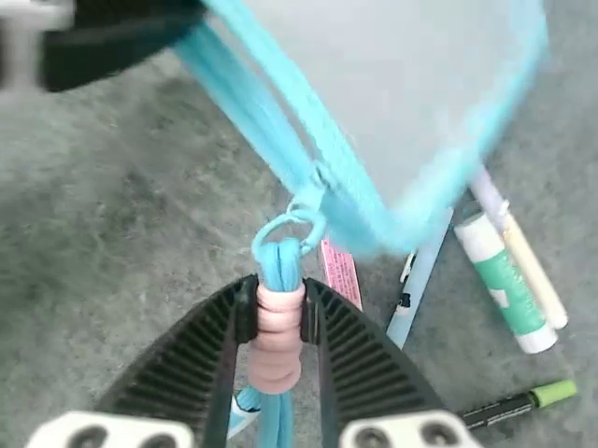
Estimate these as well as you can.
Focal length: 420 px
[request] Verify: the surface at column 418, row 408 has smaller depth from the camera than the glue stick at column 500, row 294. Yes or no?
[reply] Yes.
